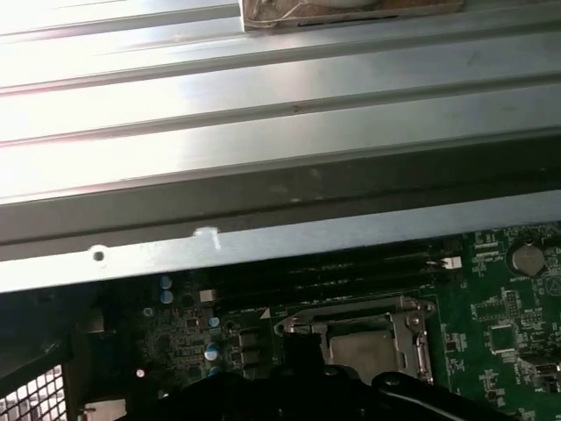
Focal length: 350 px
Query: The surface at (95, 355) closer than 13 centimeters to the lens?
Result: no
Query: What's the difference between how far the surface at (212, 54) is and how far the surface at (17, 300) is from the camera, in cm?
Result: 13.3
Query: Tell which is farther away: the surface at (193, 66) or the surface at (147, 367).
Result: surface at (193, 66)
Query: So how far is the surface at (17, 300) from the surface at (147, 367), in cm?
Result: 11.6
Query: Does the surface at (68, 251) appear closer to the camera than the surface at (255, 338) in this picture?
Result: yes
